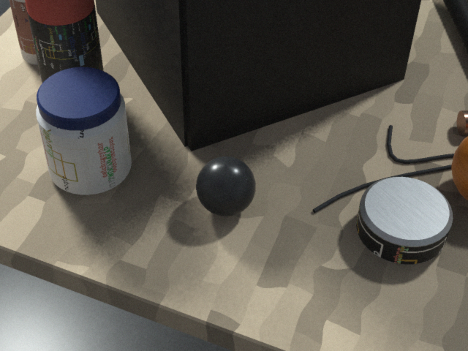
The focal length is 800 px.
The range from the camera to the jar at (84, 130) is 72 centimeters.
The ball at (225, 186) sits 73 centimeters from the camera.
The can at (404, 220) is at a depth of 72 centimeters.
